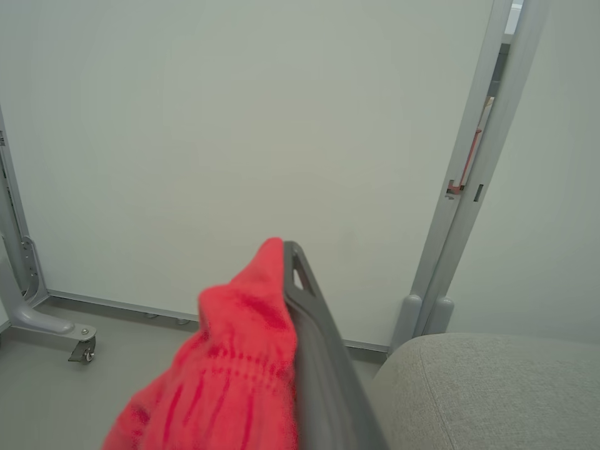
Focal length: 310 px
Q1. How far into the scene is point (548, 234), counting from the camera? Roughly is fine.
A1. 0.63 m.

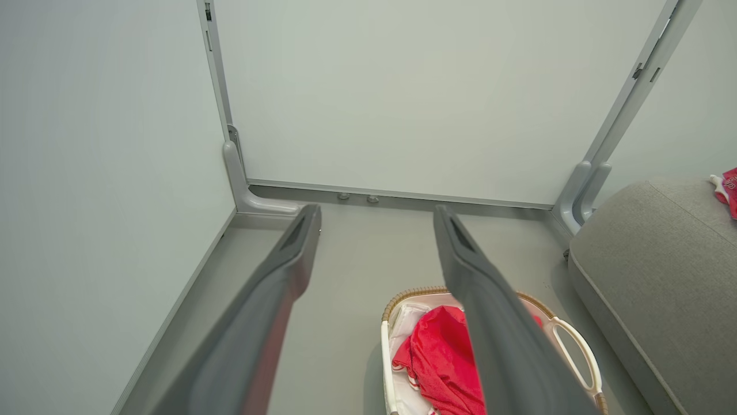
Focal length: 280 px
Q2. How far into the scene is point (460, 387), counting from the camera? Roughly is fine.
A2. 0.44 m.

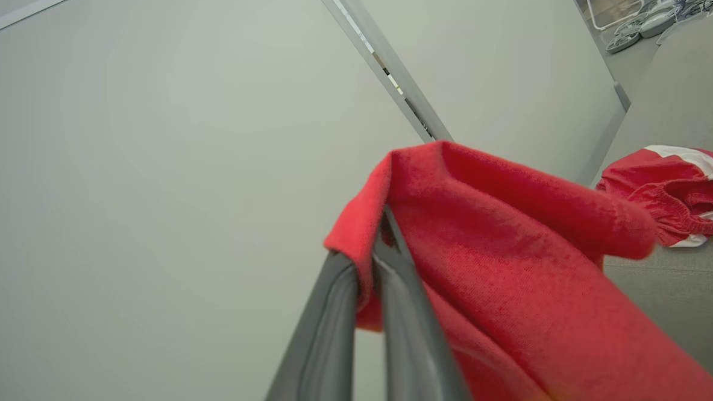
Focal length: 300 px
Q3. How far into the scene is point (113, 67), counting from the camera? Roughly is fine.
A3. 0.47 m.

